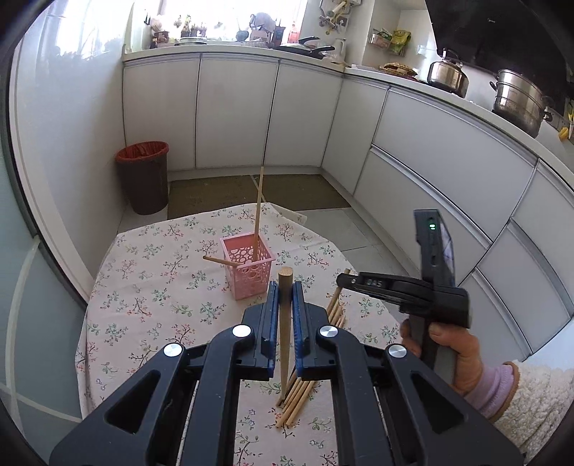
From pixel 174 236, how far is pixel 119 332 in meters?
0.264

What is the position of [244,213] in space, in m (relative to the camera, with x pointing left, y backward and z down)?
(0.114, -0.583, -0.056)

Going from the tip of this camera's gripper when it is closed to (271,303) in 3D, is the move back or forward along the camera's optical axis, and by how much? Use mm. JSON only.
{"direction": "back", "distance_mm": 33}

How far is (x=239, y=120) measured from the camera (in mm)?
1036

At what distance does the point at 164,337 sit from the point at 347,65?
1.741 m

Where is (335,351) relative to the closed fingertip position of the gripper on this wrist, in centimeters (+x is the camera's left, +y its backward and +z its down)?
(-1.8, 6.0, 0.7)

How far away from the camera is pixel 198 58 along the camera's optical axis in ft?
2.389

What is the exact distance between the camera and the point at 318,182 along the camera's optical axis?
55.44 inches

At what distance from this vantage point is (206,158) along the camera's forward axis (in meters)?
1.126

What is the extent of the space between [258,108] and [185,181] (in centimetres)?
58.3

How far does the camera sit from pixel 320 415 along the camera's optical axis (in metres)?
0.256

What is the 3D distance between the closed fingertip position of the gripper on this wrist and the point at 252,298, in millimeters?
300

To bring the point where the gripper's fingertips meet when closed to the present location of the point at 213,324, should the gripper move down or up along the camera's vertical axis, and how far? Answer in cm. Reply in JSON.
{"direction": "down", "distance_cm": 12.4}

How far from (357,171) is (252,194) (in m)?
0.578

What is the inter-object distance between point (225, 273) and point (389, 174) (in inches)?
32.56

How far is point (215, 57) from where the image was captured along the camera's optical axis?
0.755 metres

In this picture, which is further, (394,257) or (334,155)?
(334,155)

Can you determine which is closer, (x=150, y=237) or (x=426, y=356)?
(x=426, y=356)

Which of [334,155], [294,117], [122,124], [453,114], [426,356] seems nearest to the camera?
[426,356]

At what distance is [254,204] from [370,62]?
1474 millimetres

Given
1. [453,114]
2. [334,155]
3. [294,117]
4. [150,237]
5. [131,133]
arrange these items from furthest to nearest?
[334,155], [294,117], [131,133], [453,114], [150,237]

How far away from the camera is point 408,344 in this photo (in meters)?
0.174

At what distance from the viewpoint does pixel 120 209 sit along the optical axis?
0.829m

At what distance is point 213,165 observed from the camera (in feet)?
3.837

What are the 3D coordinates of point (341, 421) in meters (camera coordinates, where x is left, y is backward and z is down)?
(-0.014, -0.042, 0.050)

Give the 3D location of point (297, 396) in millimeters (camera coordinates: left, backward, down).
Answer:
(-15, -276, 251)

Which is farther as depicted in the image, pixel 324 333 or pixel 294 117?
pixel 294 117
